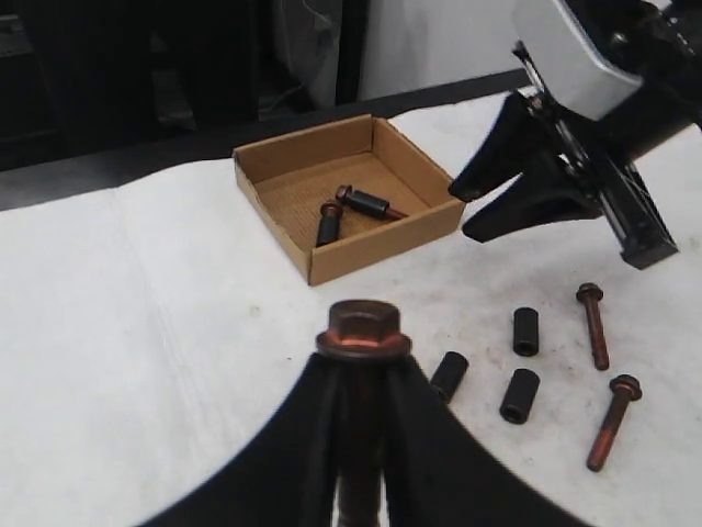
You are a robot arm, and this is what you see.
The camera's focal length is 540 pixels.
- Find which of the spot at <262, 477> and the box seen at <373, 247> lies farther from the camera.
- the box seen at <373, 247>
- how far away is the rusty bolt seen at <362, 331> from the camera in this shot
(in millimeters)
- about 109 mm
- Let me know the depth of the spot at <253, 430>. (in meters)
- about 0.337 m
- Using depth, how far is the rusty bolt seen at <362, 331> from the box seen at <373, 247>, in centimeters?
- about 32.4 cm
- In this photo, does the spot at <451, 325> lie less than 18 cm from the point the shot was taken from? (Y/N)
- N
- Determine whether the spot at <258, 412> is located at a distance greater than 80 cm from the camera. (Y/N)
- N
